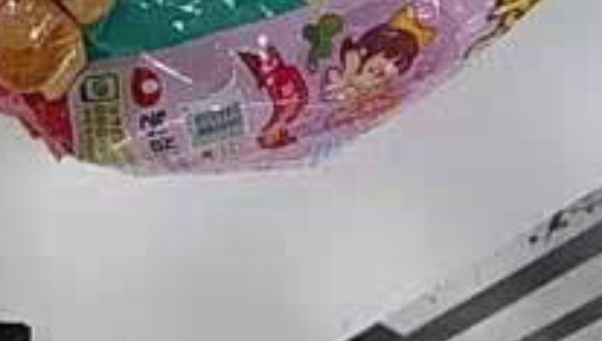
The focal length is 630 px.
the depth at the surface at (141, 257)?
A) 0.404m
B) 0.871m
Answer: A)
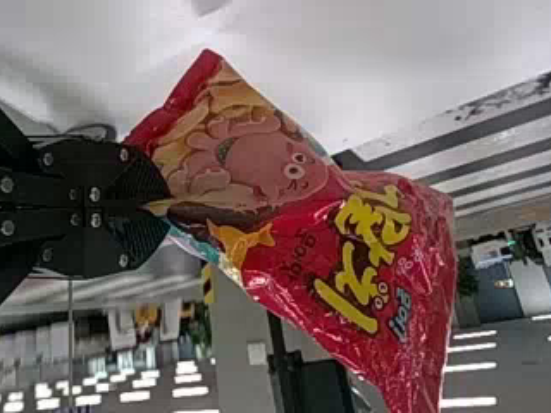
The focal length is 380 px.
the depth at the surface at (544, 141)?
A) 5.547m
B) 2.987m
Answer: B)
